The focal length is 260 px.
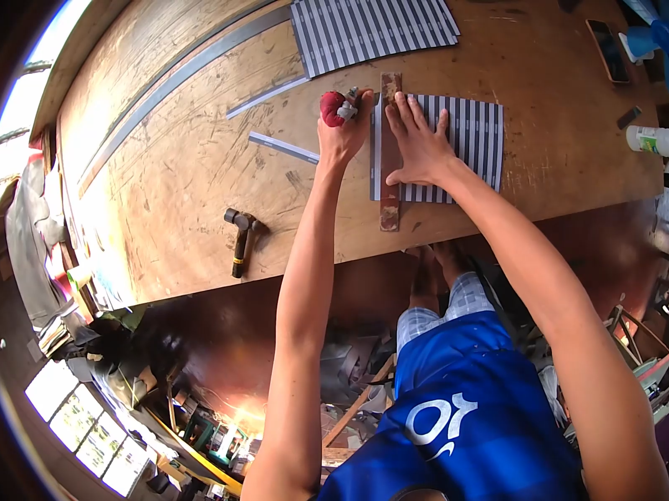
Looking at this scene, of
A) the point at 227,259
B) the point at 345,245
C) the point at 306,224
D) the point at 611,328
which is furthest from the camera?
the point at 611,328

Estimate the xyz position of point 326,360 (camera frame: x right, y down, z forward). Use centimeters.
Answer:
(-6.9, 69.3, 152.3)

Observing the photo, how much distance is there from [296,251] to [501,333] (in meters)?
0.436

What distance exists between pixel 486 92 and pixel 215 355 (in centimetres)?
244.3

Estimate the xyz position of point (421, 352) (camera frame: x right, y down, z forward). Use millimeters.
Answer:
(183, 223, 501)

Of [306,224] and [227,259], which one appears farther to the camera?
[227,259]

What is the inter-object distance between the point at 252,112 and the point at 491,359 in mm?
637

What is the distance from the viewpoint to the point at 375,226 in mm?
483

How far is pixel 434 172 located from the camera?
0.331 metres

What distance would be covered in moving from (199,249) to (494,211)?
25.40 inches

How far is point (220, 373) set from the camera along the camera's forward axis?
2.067 m

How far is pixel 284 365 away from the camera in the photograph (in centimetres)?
27.6

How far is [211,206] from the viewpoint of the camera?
1.820 feet

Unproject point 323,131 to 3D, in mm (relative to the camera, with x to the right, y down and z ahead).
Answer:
(-20, -171, 342)

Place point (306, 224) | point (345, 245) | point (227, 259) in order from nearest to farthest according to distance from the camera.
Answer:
point (306, 224)
point (345, 245)
point (227, 259)

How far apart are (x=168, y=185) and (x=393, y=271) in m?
1.087

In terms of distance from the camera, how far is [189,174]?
1.749 feet

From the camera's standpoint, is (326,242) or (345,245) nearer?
(326,242)

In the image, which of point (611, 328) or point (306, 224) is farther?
point (611, 328)

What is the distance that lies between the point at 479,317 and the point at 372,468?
43.2 cm

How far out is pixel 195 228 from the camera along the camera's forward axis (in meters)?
0.587

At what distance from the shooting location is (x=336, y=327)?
1488mm

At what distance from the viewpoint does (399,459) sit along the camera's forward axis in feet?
0.599
